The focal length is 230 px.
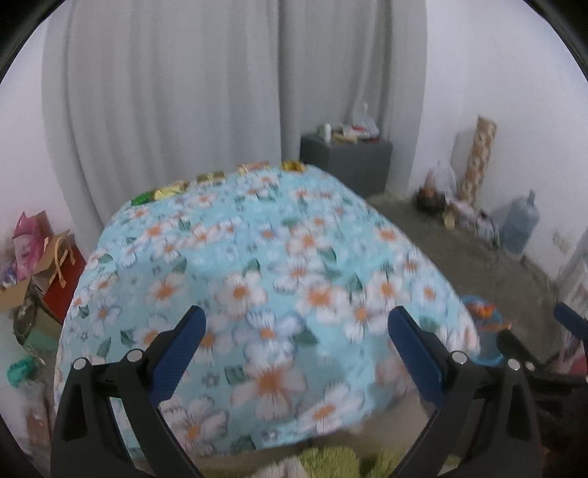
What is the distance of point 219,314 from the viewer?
23.6 cm

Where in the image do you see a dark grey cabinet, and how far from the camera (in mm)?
(346, 166), 1277 mm

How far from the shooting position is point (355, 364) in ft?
0.602

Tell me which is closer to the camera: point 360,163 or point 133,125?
point 133,125

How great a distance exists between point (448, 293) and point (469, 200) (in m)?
1.650

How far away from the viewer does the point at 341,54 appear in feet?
3.534

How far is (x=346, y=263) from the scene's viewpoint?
29.8cm

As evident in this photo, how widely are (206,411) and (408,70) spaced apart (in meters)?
1.861

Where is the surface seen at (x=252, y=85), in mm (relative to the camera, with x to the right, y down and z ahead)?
(-212, -835, 952)

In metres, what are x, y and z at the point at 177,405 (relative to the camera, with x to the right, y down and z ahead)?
(-0.106, 0.146, 0.150)

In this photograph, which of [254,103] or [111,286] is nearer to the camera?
[111,286]

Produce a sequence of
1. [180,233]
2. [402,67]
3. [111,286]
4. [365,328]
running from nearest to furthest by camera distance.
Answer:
[365,328]
[111,286]
[180,233]
[402,67]

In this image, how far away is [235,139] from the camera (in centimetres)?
118.0

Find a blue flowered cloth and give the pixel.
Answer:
(257,265)

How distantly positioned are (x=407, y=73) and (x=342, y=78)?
1.584ft

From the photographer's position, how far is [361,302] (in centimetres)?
24.7

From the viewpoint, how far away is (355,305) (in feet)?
0.805

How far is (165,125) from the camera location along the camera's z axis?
0.950 m

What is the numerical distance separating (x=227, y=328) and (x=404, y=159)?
1667 mm
